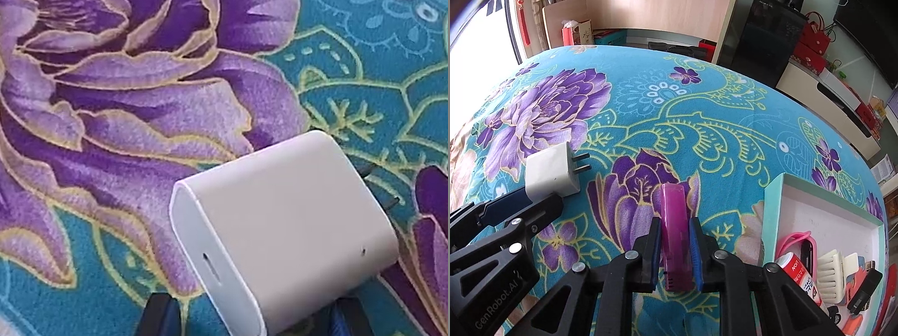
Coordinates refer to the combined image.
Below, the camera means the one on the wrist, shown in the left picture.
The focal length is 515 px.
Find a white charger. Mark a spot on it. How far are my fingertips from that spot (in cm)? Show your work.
Where the fingertips would meet: at (248, 308), depth ~ 13.1 cm
White charger: at (282, 238), depth ~ 11.7 cm
Ahead = object depth - fingertip depth = 11.7 - 13.1 = -1.4 cm
Right of the fingertips ~ 0.8 cm
Down from the fingertips ~ -2.0 cm
Distance = sqrt(ahead**2 + right**2 + down**2) = sqrt((-1.4)**2 + 0.8**2 + (-2.0)**2) = 2.6 cm
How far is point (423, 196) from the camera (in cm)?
16.0
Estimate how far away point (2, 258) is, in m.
0.12
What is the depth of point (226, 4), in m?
0.18
